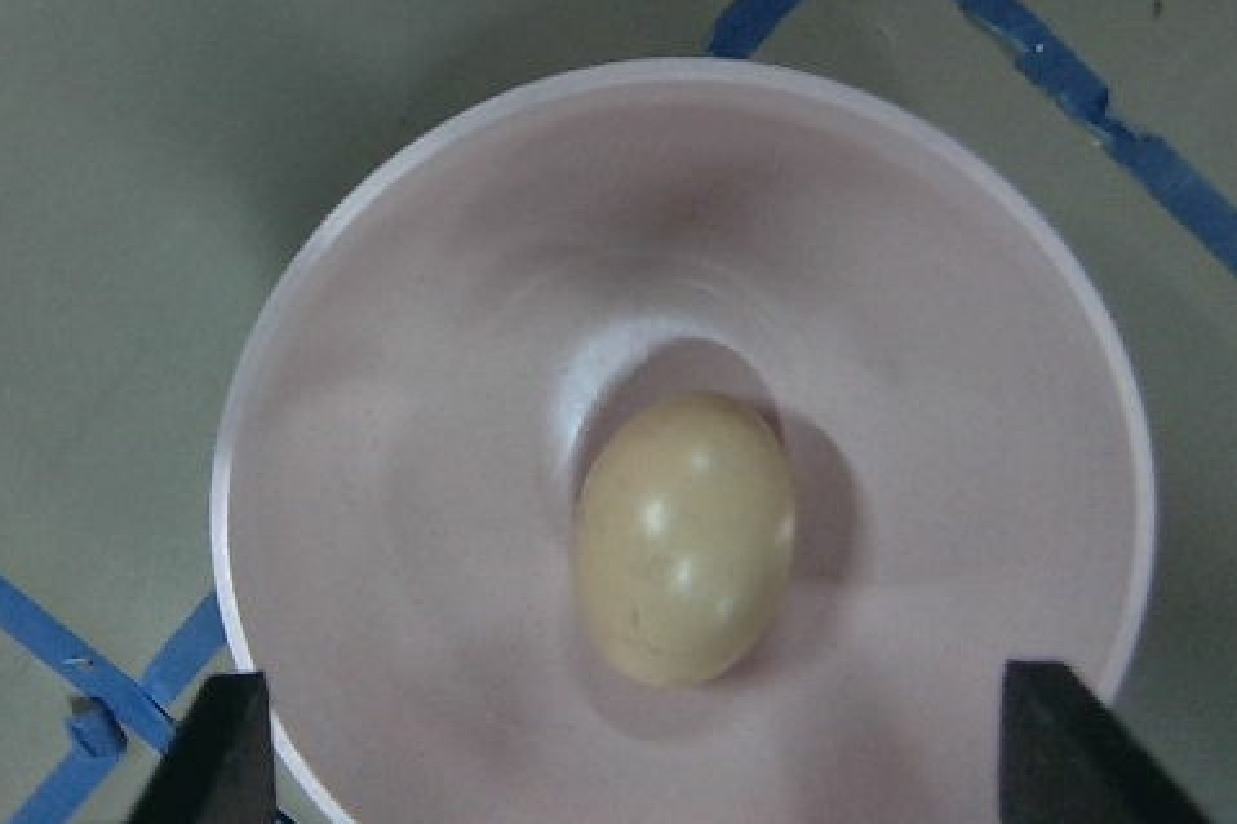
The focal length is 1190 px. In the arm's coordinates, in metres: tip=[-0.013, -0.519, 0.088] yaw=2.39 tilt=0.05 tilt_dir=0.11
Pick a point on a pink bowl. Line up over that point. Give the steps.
Pink bowl: pixel (621, 233)
Where the gripper would land: (611, 531)
Gap right in the picture ≈ 0.003 m
Gap up in the picture ≈ 0.054 m
Picture right, in the arm's axes = (cos(yaw), sin(yaw)) = (cos(2.39), sin(2.39)) = (-0.731, 0.683)
Picture up, in the arm's axes = (-sin(yaw), cos(yaw)) = (-0.683, -0.731)
Move = gap right × picture right + gap up × picture up = 0.003 × (-0.731, 0.683) + 0.054 × (-0.683, -0.731) = (-0.039, -0.037) m
Target = tip + move = (-0.013, -0.519) + (-0.039, -0.037) = (-0.052, -0.556) m
Distance to move = √((-0.039)² + (-0.037)²) = 0.054 m
Lined up before moving (within 0.02 m)? 0.054 ≥ 0.02, so no
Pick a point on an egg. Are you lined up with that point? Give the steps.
Egg: pixel (685, 523)
Where the gripper would land: (611, 531)
Gap right in the picture ≈ 0.014 m
Gap up in the picture ≈ 0.003 m
Picture right, in the arm's axes = (cos(yaw), sin(yaw)) = (cos(2.39), sin(2.39)) = (-0.731, 0.683)
Picture up, in the arm's axes = (-sin(yaw), cos(yaw)) = (-0.683, -0.731)
Move = gap right × picture right + gap up × picture up = 0.014 × (-0.731, 0.683) + 0.003 × (-0.683, -0.731) = (-0.012, 0.007) m
Target = tip + move = (-0.013, -0.519) + (-0.012, 0.007) = (-0.025, -0.512) m
Distance to move = √((-0.012)² + 0.007²) = 0.014 m
Lined up (within 0.02 m)? 0.014 < 0.02, so yes
